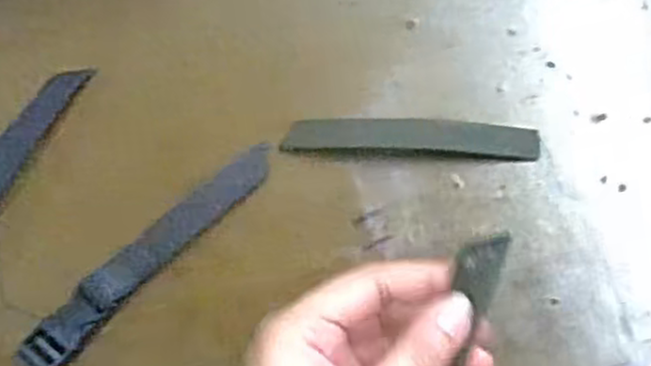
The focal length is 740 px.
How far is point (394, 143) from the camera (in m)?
0.38
